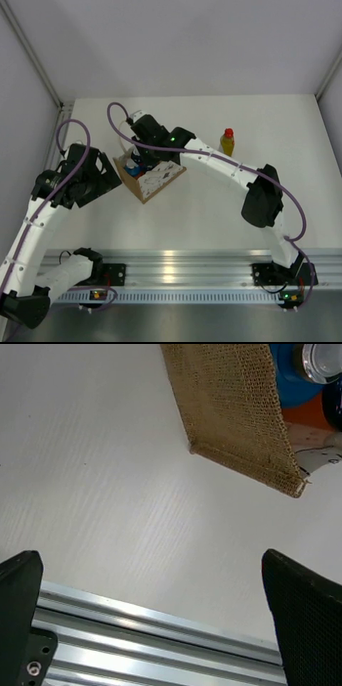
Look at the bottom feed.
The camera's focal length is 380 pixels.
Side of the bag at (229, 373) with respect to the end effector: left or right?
right

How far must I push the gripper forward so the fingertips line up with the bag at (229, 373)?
12.3 centimeters

